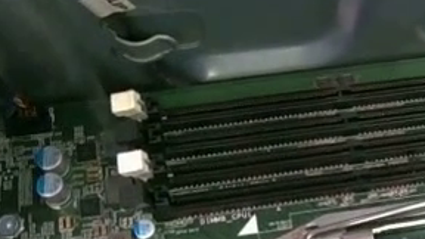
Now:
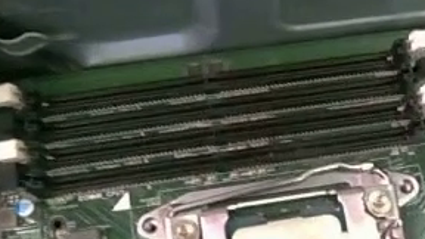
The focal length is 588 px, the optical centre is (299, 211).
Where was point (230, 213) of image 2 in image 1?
[375, 236]
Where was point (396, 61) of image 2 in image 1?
out of view
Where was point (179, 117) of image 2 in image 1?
[311, 131]
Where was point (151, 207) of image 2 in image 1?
[282, 231]
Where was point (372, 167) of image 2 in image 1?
out of view
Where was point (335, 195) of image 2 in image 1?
out of view
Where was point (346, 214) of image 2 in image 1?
out of view
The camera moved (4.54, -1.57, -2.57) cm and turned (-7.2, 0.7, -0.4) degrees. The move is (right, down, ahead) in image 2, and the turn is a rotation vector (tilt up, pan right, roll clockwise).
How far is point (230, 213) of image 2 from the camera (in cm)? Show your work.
In image 1: (375, 236)
Lens distortion: small
Corrected for the turn = (375, 236) rotated by (7.2, -0.7, 0.4) degrees = (368, 163)
Shift in x = 368 - 230 = 138 px
Pixels from centre = 368 - 299 = 69 px
Depth = (focal length * move right - pixels from centre * move ahead) / shift = (588 * 4.54 - 69 * (-2.57)) / 138 = (2669.52 - (-177.33)) / 138 = 2846.85 / 138 = 20.6 cm
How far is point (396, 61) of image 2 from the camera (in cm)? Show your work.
In image 1: out of view, so can't triangulate
Depth ~ 21.9 cm
